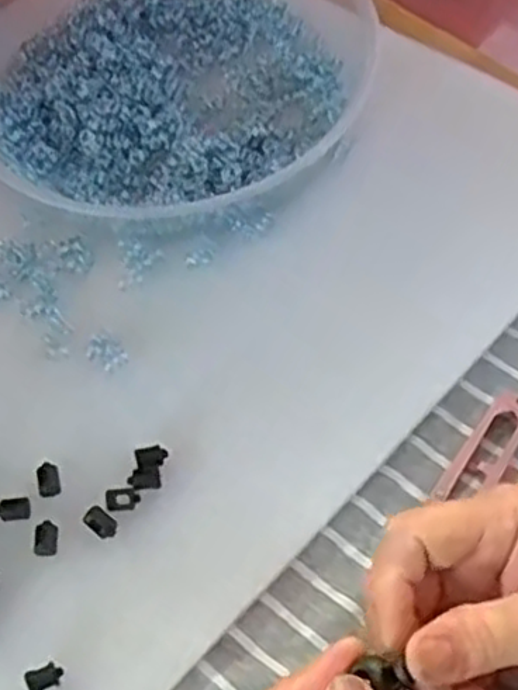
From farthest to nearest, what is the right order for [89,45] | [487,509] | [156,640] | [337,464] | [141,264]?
[89,45] > [141,264] > [337,464] > [156,640] > [487,509]

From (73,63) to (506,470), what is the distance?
0.327 meters

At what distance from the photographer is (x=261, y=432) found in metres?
0.410

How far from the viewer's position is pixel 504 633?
0.962ft

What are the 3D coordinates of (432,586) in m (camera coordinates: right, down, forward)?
(0.064, 0.088, 0.323)

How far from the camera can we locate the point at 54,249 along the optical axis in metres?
0.463

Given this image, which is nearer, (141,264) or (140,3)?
(141,264)

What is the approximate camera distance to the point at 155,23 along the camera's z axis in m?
0.547

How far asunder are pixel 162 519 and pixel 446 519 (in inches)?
5.07

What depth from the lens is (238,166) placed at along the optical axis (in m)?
0.463

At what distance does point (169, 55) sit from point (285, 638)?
1.136 ft

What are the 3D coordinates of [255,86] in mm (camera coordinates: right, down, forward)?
(-2, -145, 520)

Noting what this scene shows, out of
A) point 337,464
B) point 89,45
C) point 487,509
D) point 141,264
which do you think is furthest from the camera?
point 89,45

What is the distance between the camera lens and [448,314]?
1.484 ft

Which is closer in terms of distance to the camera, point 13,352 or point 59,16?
point 13,352

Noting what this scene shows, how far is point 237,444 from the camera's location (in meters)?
0.405

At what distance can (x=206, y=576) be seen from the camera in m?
0.375

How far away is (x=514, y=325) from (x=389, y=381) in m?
0.070

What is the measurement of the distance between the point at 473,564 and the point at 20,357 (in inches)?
9.00

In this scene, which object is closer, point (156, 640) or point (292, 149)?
point (156, 640)

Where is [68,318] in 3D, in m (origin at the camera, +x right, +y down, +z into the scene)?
(-0.093, -0.013, 0.435)

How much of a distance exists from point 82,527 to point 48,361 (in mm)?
87

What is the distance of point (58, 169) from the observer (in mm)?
484
